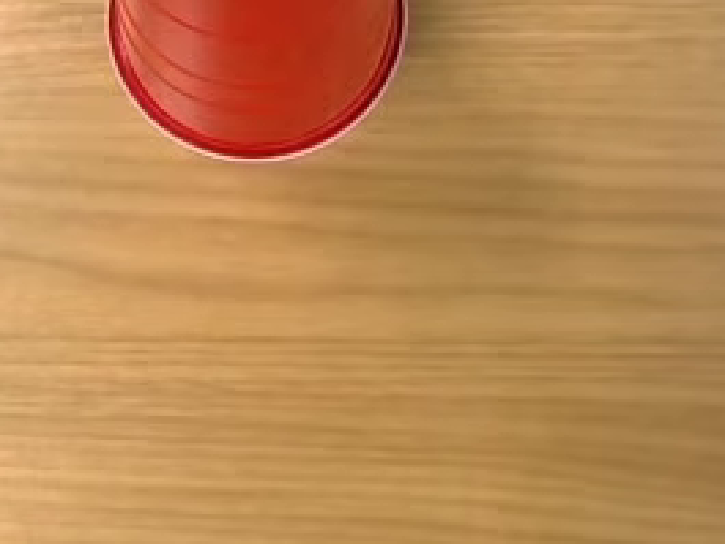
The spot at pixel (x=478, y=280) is 0.000 meters above the table.
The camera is 0.335 meters above the table.
